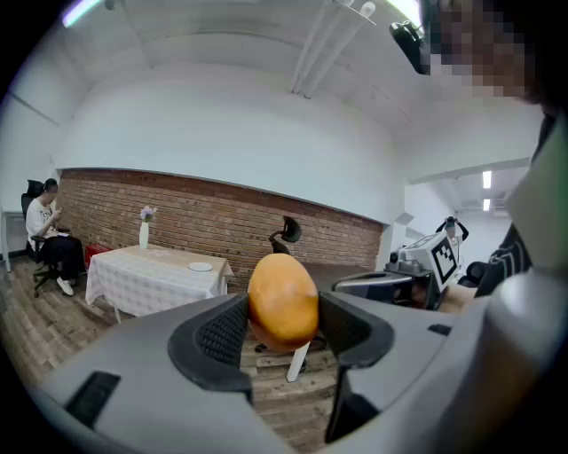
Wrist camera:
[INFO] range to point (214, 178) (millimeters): 1117
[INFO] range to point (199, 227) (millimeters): 1212
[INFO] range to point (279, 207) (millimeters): 1430
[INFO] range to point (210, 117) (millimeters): 1067
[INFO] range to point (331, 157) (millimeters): 1449
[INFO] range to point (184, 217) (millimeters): 1169
